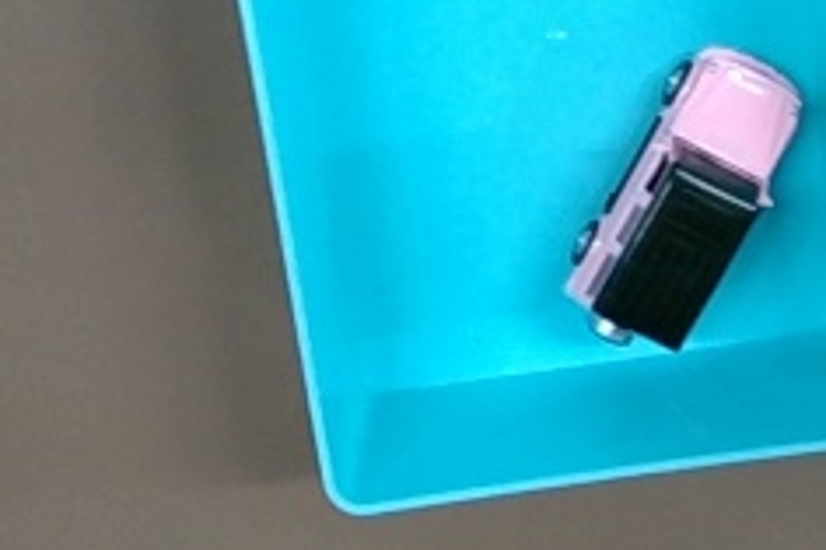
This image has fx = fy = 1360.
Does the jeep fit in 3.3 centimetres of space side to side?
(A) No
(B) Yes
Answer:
A
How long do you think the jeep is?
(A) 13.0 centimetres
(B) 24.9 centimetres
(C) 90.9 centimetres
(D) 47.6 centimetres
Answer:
A
